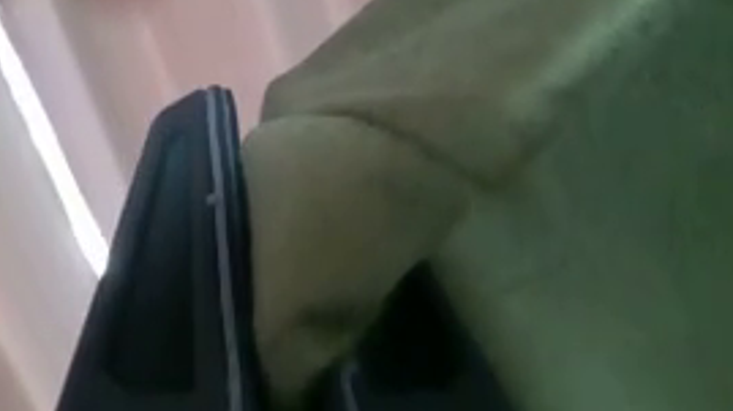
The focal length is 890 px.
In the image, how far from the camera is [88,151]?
0.71 meters

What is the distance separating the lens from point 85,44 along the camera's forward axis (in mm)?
667

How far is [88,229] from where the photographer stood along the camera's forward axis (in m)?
0.74

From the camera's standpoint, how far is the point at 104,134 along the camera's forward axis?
717 mm

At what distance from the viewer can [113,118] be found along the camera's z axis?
715 millimetres

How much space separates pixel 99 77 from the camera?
0.69 metres
